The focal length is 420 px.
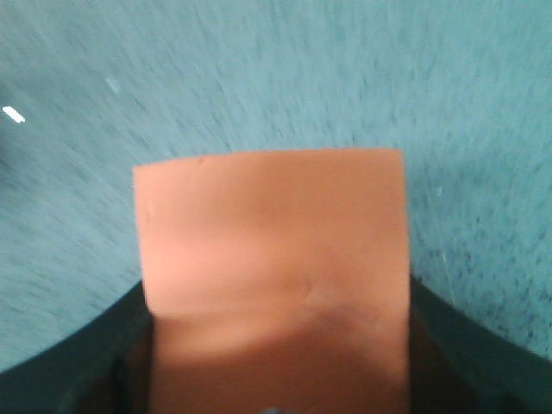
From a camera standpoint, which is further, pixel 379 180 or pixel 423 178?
pixel 423 178

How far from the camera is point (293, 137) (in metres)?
0.219

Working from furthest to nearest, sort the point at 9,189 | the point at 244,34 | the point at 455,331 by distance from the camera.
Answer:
1. the point at 244,34
2. the point at 9,189
3. the point at 455,331

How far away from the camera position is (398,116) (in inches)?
8.78

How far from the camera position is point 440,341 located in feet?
0.250

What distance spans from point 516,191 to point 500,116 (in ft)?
0.138

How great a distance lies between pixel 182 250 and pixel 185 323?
0.015 meters

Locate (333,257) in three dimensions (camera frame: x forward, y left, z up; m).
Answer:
(0.084, -0.011, -0.014)

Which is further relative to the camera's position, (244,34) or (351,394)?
(244,34)

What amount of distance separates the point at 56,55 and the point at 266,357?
0.716 feet

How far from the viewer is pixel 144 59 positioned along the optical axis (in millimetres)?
233

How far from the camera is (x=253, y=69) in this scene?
232 mm

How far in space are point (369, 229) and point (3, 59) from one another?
9.33 inches

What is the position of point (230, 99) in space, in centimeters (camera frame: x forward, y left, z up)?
(22.6, 2.5, 4.7)

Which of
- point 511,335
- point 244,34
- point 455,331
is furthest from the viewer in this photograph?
point 244,34

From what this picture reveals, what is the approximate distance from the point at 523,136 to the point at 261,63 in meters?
0.142

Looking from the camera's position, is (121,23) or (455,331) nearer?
(455,331)

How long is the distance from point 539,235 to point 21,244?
0.802 feet

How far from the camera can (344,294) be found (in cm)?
8.4

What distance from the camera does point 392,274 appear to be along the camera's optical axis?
0.085m

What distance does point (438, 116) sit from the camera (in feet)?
0.731

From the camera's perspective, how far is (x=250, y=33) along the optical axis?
0.783 ft

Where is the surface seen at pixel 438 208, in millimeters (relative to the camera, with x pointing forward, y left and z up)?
(206, -79, -10)
